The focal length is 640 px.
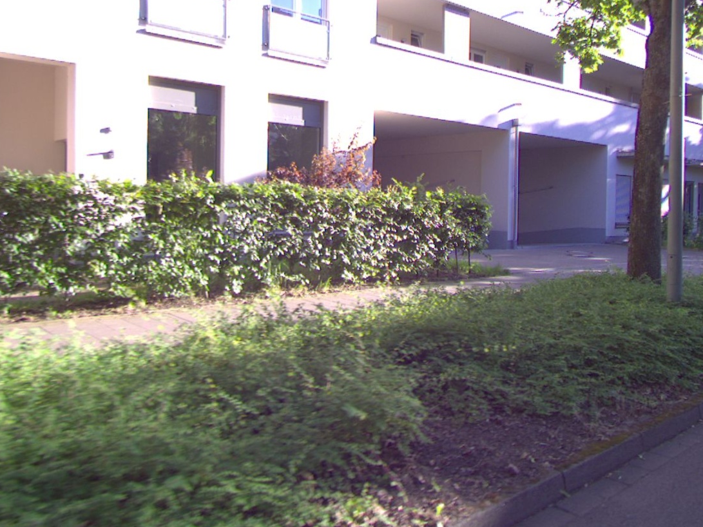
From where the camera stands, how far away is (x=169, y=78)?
12107 millimetres

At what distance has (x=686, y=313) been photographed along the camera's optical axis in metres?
6.46

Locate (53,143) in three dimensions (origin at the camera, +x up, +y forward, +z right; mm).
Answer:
(2372, 12724, -6167)

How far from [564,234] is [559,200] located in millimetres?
1305

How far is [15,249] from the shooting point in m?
6.70

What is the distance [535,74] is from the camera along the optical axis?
24.8 meters

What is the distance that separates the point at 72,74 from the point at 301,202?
199 inches

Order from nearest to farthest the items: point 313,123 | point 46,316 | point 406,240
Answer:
point 46,316 → point 406,240 → point 313,123

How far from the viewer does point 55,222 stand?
22.8ft

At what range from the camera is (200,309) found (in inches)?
304

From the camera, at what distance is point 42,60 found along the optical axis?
35.0ft

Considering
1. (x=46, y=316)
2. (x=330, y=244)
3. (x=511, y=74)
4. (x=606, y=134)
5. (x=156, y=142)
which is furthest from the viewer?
(x=606, y=134)

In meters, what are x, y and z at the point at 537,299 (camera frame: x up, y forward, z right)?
(-0.33, 6.54, 1.83)

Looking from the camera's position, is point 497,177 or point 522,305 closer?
point 522,305

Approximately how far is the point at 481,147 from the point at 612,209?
277 inches

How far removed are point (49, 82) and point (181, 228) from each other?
6869 mm

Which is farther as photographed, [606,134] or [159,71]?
[606,134]

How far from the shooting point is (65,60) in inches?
420

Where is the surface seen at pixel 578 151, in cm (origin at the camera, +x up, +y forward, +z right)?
(425, 2528, 880)

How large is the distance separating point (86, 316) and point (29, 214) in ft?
4.12

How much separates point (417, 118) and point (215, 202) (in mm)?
11069

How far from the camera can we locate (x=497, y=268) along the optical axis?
13.0m

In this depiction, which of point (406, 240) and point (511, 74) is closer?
point (406, 240)
